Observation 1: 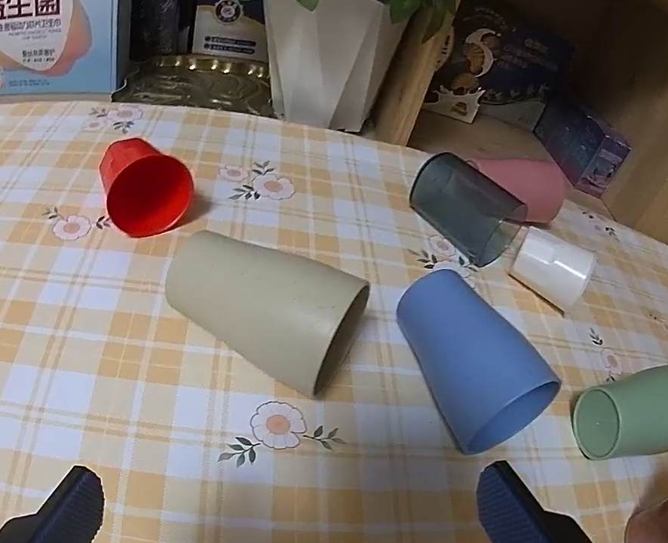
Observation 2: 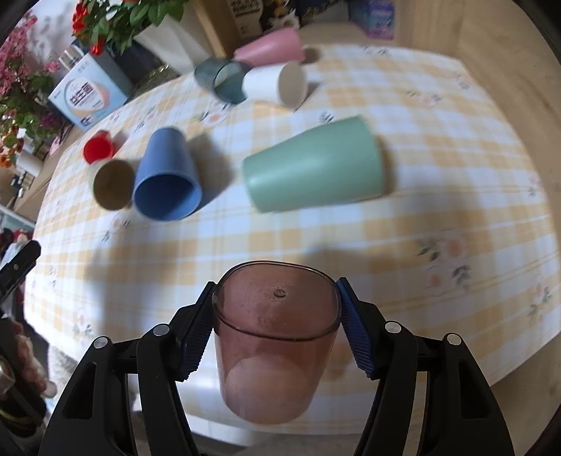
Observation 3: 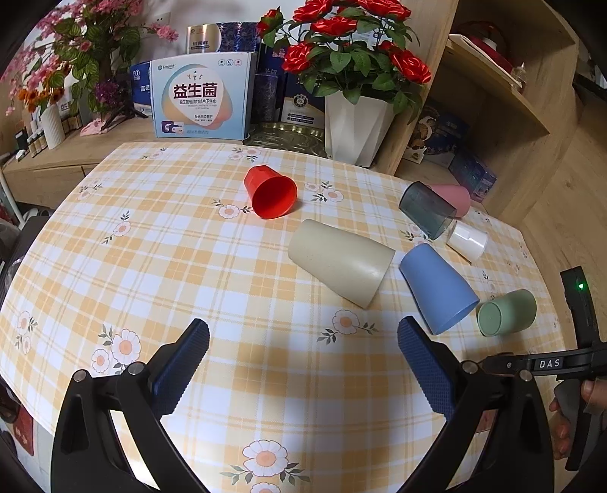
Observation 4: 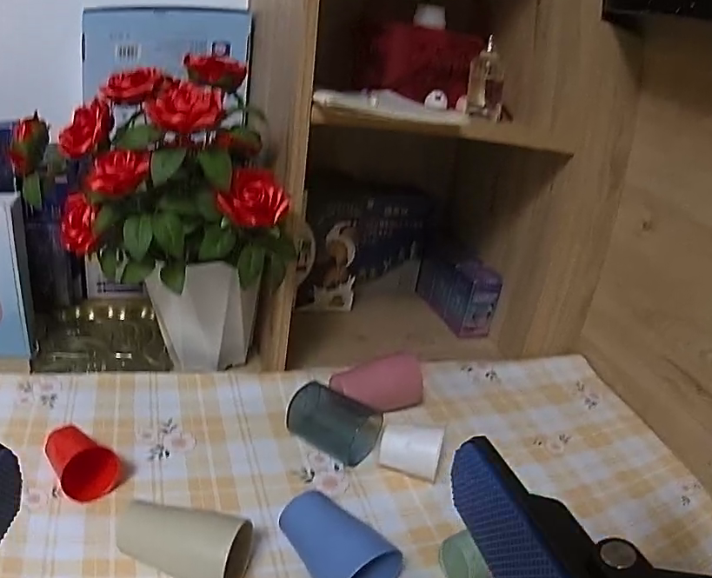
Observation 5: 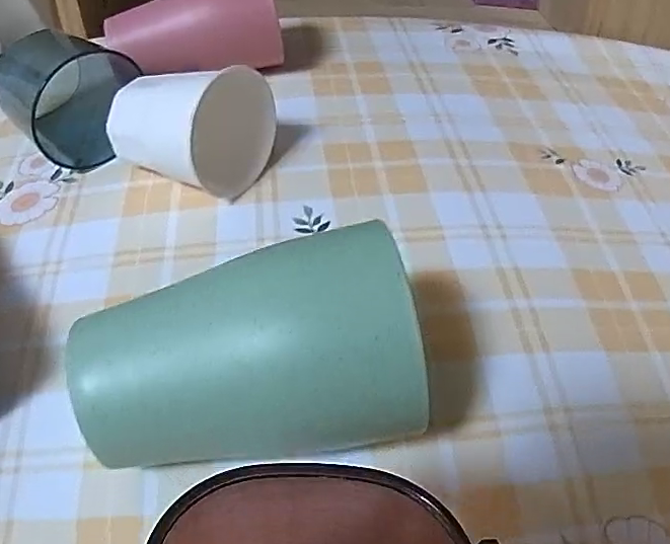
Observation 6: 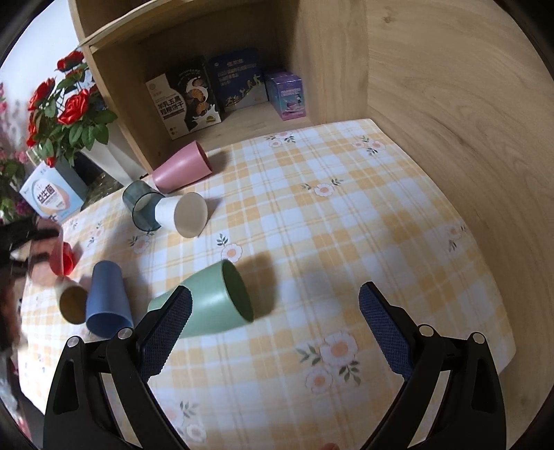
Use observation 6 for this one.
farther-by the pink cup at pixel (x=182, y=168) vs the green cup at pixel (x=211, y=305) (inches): 6.7
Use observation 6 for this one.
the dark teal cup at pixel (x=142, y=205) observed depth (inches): 11.7
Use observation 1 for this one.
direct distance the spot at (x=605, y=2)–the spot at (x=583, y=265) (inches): 27.6
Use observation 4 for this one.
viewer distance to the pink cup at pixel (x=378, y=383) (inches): 25.9
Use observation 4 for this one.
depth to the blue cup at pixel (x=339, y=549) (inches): 16.0
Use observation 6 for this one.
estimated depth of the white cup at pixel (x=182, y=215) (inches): 11.0
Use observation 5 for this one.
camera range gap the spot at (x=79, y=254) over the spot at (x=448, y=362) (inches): 1.8
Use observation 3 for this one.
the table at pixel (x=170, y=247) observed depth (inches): 10.5
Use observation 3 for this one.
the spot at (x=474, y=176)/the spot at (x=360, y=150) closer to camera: spot at (x=360, y=150)
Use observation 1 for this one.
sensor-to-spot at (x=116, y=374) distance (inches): 9.7
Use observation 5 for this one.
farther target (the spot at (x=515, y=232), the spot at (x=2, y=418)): spot at (x=515, y=232)
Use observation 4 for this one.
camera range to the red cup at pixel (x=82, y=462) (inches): 18.6
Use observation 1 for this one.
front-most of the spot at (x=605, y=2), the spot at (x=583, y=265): spot at (x=583, y=265)
